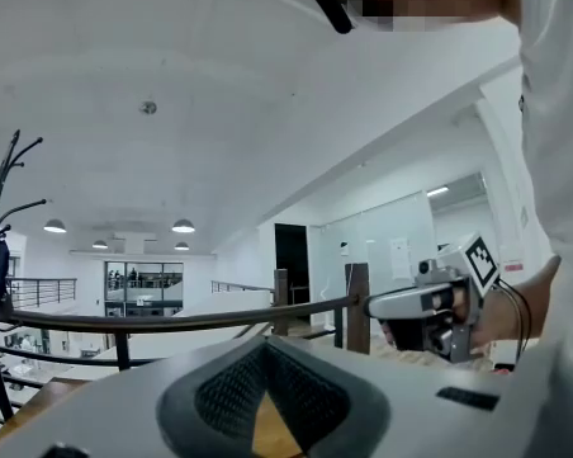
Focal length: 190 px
In the real scene, the surface at (96, 349) and the surface at (255, 159) are separated by 7.43 metres, point to point.
The range from the camera to the surface at (255, 159) is 3.40 metres.
A string stretched from the surface at (396, 130) to the surface at (360, 287) would measure 1.24 metres.
Measured point to point, the surface at (416, 159) and the surface at (308, 165) are 2.16 metres apart.
The surface at (194, 141) sits 3.07 metres from the camera.
Comparing the surface at (416, 159) and the surface at (308, 165), the smaller distance from the camera belongs to the surface at (308, 165).
Between the surface at (396, 130) and the surface at (360, 287), the object deeper in the scene is the surface at (360, 287).
In this image, the depth of the surface at (96, 349) is roughly 3.59 metres.
